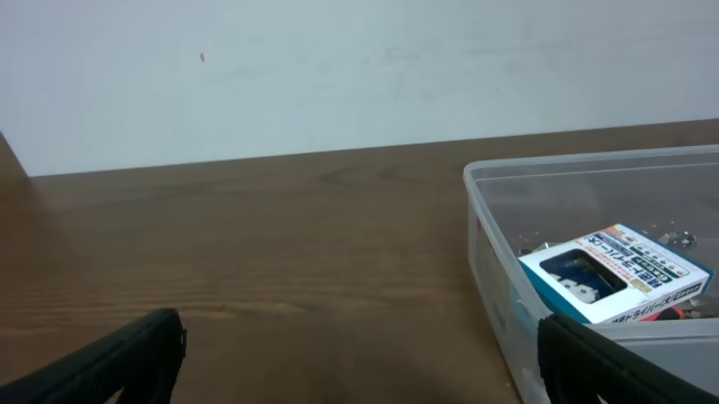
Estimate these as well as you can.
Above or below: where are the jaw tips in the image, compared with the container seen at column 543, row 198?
Below.
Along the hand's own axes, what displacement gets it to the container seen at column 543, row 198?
Right: 17.0 cm, down: 7.4 cm, forward: 23.7 cm.
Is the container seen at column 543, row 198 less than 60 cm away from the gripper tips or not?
Yes.
